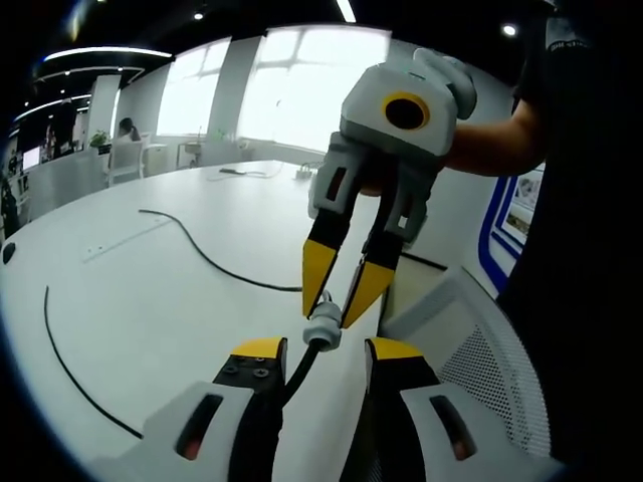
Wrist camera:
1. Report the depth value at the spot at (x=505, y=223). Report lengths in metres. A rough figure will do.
1.37
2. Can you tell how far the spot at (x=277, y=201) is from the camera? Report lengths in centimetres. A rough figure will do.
82
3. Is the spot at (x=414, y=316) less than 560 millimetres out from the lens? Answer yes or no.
yes
